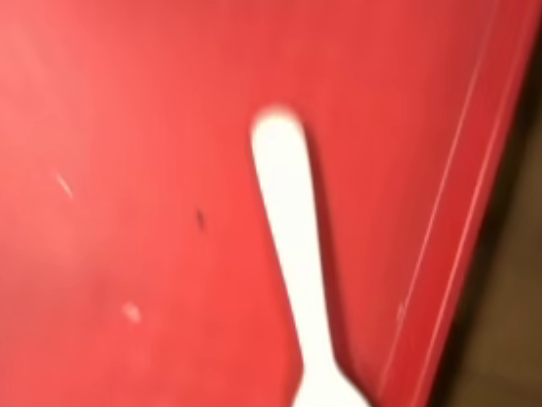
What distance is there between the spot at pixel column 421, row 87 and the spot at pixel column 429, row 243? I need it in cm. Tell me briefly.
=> Around 6.4 cm.
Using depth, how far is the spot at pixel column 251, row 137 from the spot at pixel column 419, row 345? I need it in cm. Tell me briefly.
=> About 10.9 cm, straight-line.
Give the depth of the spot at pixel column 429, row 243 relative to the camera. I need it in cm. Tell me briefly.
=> Close to 25.9 cm.
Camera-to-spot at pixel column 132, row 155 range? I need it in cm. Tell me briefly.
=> 28.2 cm or so.
